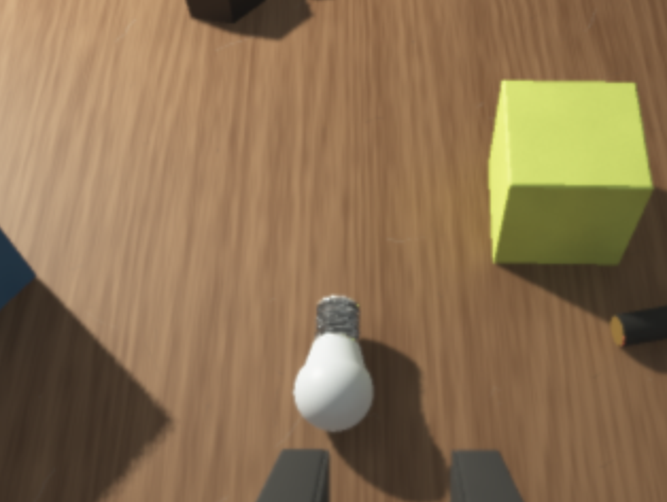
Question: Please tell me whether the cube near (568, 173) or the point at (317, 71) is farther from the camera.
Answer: the point at (317, 71)

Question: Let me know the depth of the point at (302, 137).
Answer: 11.7 in

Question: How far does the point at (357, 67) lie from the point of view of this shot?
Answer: 12.5 in

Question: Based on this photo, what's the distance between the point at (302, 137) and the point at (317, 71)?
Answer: 1.3 in

